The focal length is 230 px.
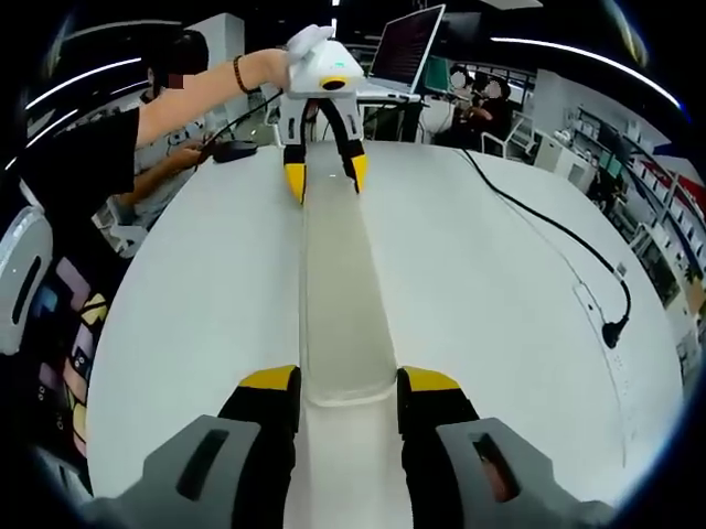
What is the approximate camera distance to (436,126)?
4.923 ft

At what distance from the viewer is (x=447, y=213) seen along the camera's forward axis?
0.28 metres

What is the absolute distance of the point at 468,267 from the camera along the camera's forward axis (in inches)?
8.54

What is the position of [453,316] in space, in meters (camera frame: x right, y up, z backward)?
(0.086, -0.044, -0.177)

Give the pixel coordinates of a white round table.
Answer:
(519, 331)

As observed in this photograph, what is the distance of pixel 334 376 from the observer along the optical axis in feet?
0.37

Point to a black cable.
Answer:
[570, 234]

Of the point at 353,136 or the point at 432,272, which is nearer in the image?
the point at 432,272

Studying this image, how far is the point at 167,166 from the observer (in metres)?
0.47

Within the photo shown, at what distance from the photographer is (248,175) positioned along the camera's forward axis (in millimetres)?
336

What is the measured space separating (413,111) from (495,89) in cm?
183.7

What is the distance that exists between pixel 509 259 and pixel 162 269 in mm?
396

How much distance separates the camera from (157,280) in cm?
18.5

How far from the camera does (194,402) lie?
116mm

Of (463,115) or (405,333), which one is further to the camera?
(463,115)

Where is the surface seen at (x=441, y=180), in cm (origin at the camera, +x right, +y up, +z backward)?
(15.1, 14.0, -35.1)

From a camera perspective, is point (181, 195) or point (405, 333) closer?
point (405, 333)

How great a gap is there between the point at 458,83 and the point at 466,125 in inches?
24.26

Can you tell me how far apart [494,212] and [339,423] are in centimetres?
33.8
